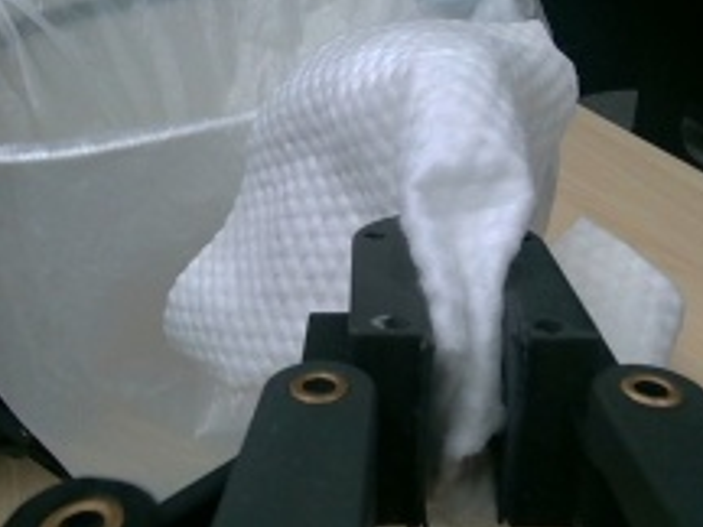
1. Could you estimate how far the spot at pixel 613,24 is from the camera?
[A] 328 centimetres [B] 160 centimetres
B
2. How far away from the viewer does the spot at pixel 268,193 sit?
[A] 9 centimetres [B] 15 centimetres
B
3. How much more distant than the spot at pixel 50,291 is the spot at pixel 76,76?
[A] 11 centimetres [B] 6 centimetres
A
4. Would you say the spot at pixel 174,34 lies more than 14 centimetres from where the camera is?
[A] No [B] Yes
B
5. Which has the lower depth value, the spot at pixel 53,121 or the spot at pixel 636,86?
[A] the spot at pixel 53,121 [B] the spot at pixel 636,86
A
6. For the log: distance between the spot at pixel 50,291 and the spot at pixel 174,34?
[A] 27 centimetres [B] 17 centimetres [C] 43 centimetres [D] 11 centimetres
B
